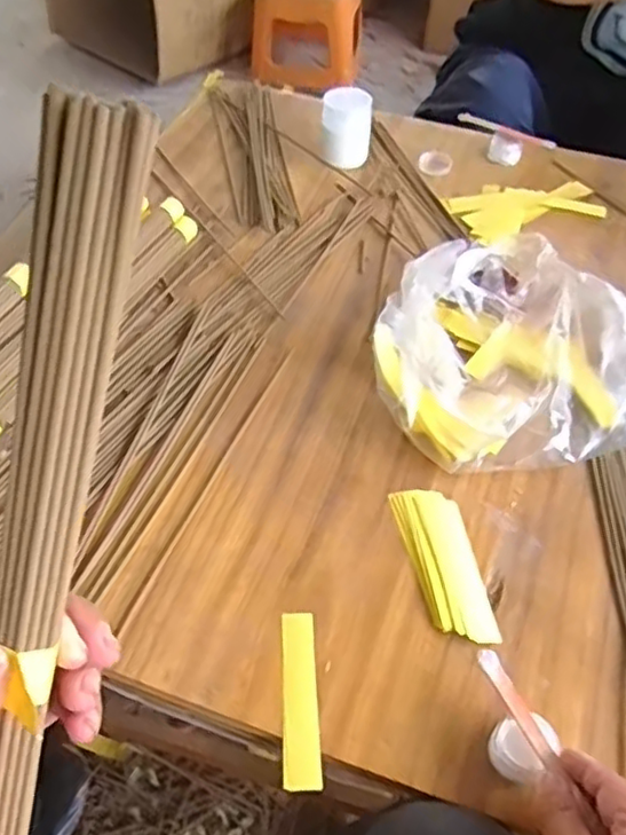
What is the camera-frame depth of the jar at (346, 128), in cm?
81.2
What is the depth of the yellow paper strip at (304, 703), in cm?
44.8
